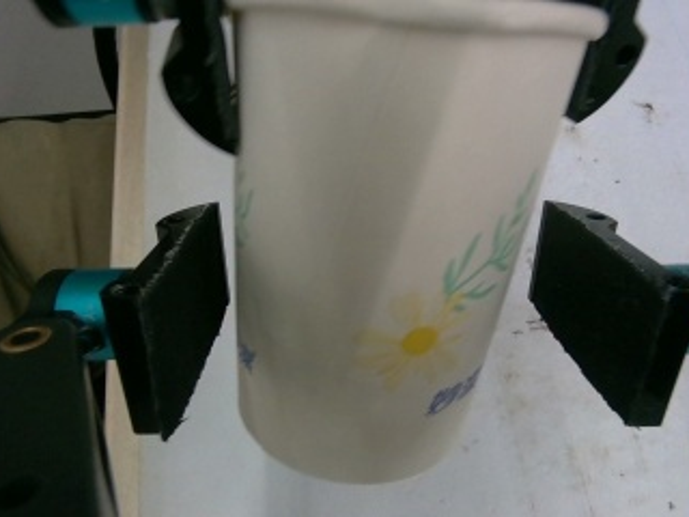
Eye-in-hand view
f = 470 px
Q1. Can you tell how far the surface at (423, 479) is from the camera?
A1. ~175 mm

Q2. From this vantage point, how far off is the surface at (472, 184)?
A2. ~64 mm

Q3. am i right that the surface at (138, 197) is further from camera than the surface at (358, 145)
(Y/N)
A3. Y

Q4. i need the depth for the surface at (687, 115)
A4. ~253 mm

Q5. How far does the surface at (433, 446) lie from the point of view of this shot?
A5. ~93 mm

Q6. What distance is the surface at (664, 72) from the camera at?
A6. ~263 mm

